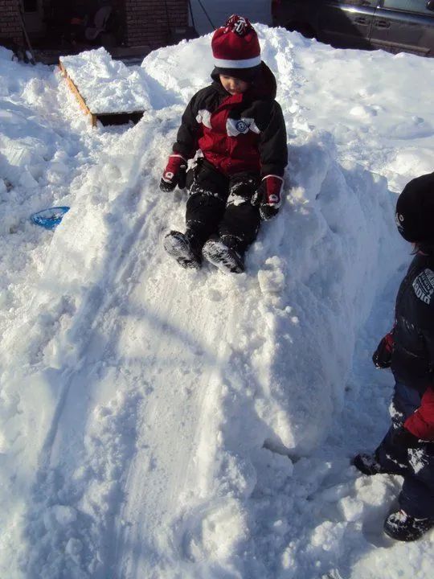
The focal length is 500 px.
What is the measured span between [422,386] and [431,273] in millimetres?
497

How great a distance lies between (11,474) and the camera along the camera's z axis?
2.05m

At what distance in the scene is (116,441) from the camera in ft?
7.04

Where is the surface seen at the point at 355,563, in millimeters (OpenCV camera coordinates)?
(580, 1145, 2072)

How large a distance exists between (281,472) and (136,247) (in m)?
1.50

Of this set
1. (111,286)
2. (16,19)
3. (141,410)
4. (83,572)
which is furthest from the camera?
(16,19)

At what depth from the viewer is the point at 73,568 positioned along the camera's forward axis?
5.98ft

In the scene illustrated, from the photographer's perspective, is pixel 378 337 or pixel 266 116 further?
pixel 378 337

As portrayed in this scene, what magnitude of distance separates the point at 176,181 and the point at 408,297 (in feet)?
5.40

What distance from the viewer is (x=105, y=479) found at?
205 cm

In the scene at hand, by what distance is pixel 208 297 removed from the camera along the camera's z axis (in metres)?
2.63

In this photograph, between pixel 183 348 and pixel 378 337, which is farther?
pixel 378 337

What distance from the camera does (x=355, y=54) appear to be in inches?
287

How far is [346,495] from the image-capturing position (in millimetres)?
2262

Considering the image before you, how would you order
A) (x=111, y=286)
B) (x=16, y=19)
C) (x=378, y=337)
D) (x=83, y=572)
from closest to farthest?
(x=83, y=572)
(x=111, y=286)
(x=378, y=337)
(x=16, y=19)

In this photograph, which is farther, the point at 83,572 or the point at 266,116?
the point at 266,116

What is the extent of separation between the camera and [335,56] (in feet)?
23.8

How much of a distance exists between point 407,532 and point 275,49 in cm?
697

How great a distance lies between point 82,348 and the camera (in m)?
2.48

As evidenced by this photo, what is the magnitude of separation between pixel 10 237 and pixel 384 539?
3.37 metres

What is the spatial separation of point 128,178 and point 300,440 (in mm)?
1987

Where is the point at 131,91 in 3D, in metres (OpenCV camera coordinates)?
(-1.06, -2.45, 6.13)

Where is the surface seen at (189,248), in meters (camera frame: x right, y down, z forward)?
(-0.15, -0.22, 2.64)
